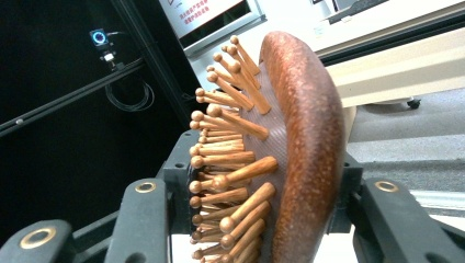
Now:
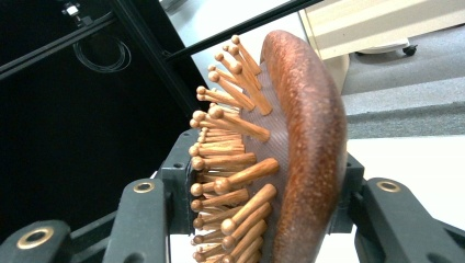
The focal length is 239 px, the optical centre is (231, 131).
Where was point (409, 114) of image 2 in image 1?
[414, 167]
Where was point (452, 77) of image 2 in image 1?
[455, 133]
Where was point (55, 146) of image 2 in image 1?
[77, 177]
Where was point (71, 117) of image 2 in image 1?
[95, 151]
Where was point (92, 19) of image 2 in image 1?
[125, 64]
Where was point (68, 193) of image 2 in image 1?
[83, 223]
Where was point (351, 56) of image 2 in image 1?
[358, 105]
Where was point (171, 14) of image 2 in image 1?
[192, 61]
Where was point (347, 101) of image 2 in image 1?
[353, 149]
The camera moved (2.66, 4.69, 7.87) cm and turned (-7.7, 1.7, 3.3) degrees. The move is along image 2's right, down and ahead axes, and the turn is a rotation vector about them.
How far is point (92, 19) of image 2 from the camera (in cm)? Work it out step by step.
Same point in image 1: (125, 64)
Lens distortion: small
Without the rotation = (125, 64) rotated by (7.7, -1.7, -3.3) degrees = (106, 33)
Disparity in x = 106 − 92 = 14 px
Pixels from centre = 106 − 231 = -125 px
Depth = (focal length × move right − pixels from centre × move ahead) / disparity = (239 × 2.66 − (-125) × 7.87) / 14 = (635.74 − (-983.75)) / 14 = 1619.49 / 14 = 115.7 cm
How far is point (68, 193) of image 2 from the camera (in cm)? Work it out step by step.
Same point in image 1: (83, 223)
Lens distortion: small
Without the rotation = (83, 223) rotated by (7.7, -1.7, -3.3) degrees = (84, 197)
Disparity in x = 84 − 68 = 16 px
Pixels from centre = 84 − 231 = -147 px
Depth = (focal length × move right − pixels from centre × move ahead) / disparity = (239 × 2.66 − (-147) × 7.87) / 16 = (635.74 − (-1156.89)) / 16 = 1792.63 / 16 = 112.0 cm
